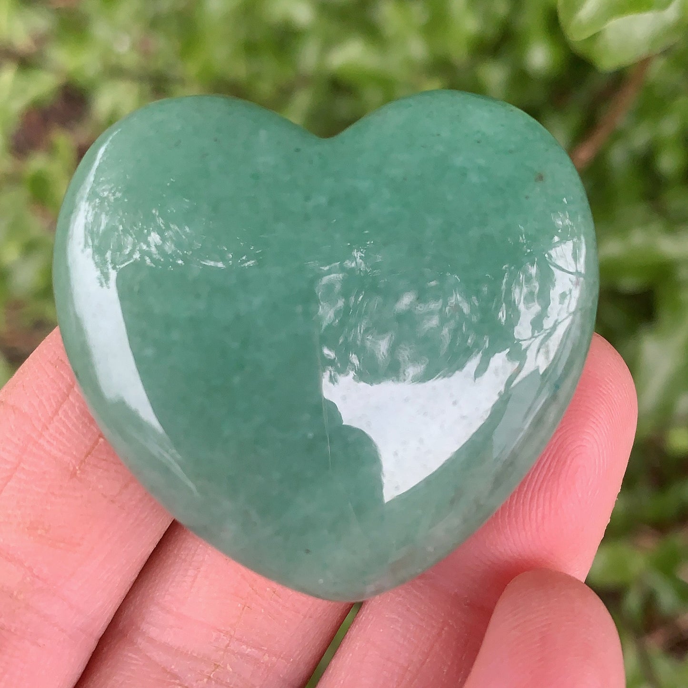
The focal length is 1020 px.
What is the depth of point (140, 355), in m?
0.087
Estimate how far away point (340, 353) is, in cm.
8.5
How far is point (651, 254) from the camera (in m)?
0.113
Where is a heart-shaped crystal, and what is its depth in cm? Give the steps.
Position in the image: (327, 322)
Opposite edges: (58, 305), (587, 338)
Size in the image = sqrt((587 - 58)**2 + (338 - 305)**2) = 530 px
Actual size ~ 4.5 cm
Depth = focal length * actual size / size in the image = 1020 * 4.5 / 530 = 8.7 cm
